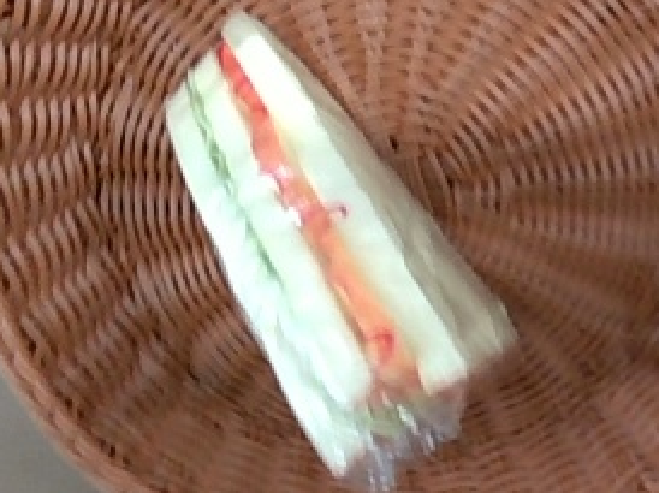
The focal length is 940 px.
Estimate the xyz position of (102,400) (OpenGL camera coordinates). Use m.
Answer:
(-0.083, -0.057, -0.353)

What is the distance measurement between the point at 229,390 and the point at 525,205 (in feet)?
0.452

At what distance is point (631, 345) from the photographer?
345mm

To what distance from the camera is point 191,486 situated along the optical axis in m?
0.354

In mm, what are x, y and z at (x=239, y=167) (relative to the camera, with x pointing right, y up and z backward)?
(-27, 24, -298)

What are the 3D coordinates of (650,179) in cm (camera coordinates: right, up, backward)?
(11.7, 2.5, -33.1)

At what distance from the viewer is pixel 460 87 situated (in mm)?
330

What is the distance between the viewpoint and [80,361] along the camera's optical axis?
352mm

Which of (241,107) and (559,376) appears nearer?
(241,107)

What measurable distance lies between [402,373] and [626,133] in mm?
144

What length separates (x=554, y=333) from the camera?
13.73 inches

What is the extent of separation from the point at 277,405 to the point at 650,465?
14.6 centimetres

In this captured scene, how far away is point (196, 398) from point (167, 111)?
0.375 feet

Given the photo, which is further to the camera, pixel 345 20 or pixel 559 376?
pixel 559 376

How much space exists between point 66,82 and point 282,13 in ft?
0.255

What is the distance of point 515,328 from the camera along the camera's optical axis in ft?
1.150

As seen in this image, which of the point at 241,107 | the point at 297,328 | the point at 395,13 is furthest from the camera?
the point at 395,13

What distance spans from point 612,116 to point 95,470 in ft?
0.742

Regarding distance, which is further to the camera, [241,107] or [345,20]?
[345,20]

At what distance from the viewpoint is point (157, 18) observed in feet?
1.122

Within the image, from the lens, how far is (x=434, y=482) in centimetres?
36.5

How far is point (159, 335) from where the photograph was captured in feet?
1.230

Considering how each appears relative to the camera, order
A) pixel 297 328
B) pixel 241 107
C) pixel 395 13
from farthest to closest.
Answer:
pixel 395 13 → pixel 241 107 → pixel 297 328
